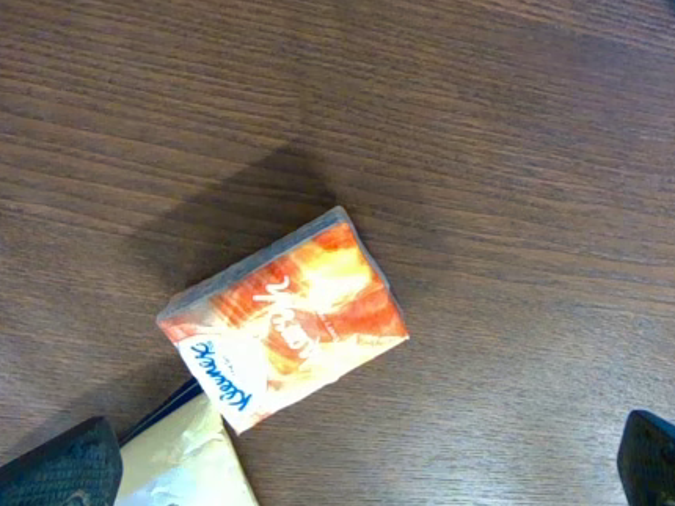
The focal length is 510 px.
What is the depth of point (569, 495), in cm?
23.9
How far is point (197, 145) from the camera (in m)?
0.187
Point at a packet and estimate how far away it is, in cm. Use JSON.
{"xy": [294, 316], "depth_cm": 17.3}
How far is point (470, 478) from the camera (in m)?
0.231
